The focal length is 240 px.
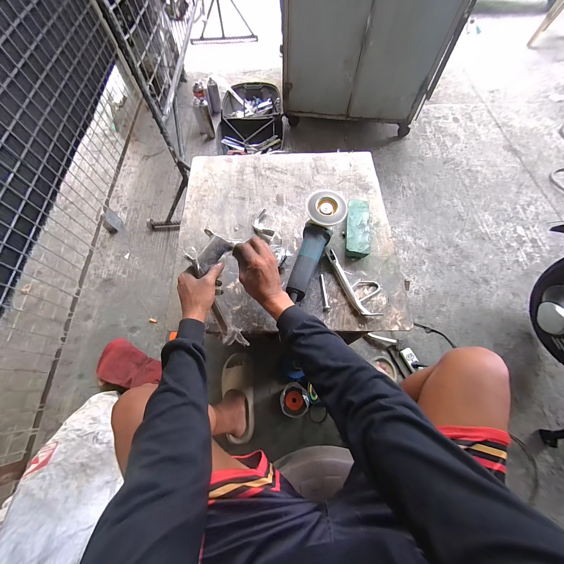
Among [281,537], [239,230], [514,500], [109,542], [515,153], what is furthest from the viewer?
[515,153]

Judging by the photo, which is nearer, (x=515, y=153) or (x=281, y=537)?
(x=281, y=537)

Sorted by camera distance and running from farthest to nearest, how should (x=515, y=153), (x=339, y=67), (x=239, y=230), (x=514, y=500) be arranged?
1. (x=515, y=153)
2. (x=339, y=67)
3. (x=239, y=230)
4. (x=514, y=500)

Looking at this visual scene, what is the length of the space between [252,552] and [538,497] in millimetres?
1101

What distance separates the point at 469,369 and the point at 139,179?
1679 millimetres

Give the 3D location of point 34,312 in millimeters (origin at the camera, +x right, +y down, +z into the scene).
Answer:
(-839, 105, 807)

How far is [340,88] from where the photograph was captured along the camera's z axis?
134.8 centimetres

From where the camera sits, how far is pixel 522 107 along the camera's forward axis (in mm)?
1858

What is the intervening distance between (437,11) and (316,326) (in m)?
1.534

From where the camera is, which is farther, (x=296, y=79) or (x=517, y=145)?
(x=517, y=145)

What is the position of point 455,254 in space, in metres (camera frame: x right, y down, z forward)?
(0.866, -0.135, 1.185)

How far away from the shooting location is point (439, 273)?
1123mm

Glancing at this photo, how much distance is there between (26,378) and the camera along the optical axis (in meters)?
0.781

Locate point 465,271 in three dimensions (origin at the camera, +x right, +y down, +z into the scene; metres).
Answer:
(0.883, -0.052, 1.144)

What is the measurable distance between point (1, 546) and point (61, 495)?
127mm

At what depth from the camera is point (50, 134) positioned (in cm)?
90.1

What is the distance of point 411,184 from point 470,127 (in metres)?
0.835

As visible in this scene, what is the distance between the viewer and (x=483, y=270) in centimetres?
115.6

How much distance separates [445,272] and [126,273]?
4.968 feet

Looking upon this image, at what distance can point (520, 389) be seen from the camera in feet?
3.075

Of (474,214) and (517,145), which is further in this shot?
(517,145)

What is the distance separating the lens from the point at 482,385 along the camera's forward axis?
0.405 m

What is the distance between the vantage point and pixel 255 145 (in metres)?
1.376
